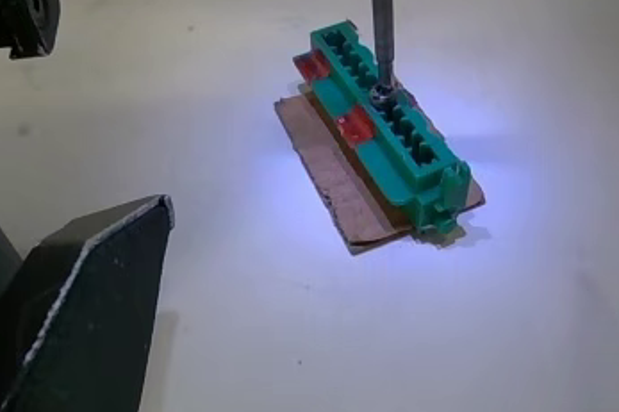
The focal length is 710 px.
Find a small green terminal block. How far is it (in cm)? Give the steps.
Position in the image: (407, 159)
Endpoints: (355, 153), (413, 106)
Size in pixels = √((413 − 355)² + (153 − 106)²) = 75 px
Physical size ≈ 1.3 cm
Depth = focal length × physical size ÷ size in pixels = 710 × 1.3 ÷ 75 = 12.3 cm
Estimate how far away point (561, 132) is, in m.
0.132
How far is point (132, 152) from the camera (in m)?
0.134
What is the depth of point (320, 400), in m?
0.101
